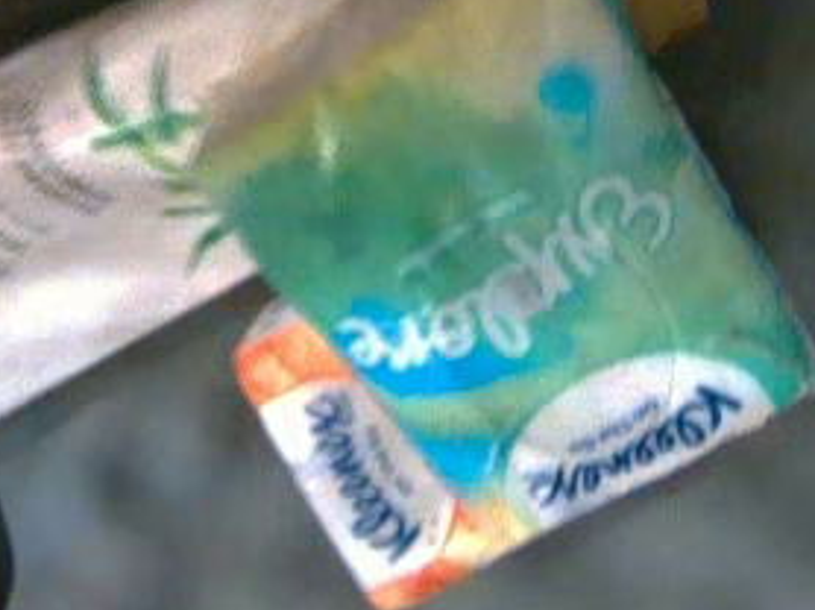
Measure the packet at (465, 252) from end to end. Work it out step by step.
Real size ≈ 7.0 cm
Edge pixels: (335, 13), (602, 502)
Size in pixels = √((602 − 335)² + (502 − 13)²) = 557 px
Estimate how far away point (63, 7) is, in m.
0.170
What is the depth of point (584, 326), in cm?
11.0
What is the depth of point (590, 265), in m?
0.107
